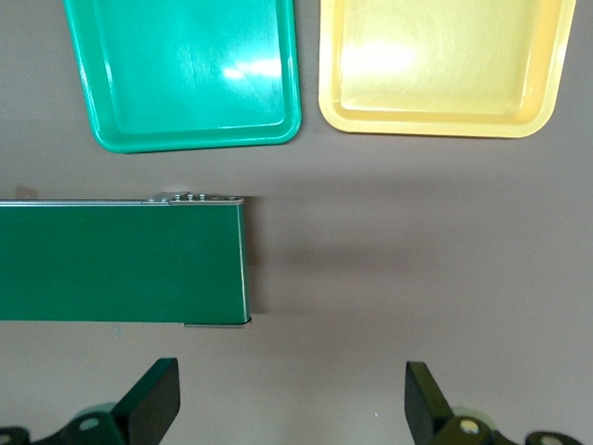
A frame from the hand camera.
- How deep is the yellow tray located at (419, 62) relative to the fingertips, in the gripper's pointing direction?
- About 305 mm.
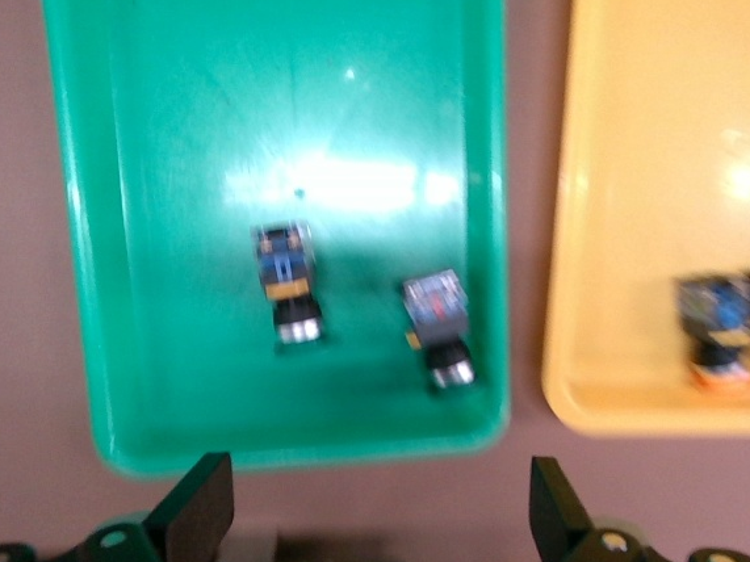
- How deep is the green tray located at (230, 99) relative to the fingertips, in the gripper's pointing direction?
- About 163 mm.
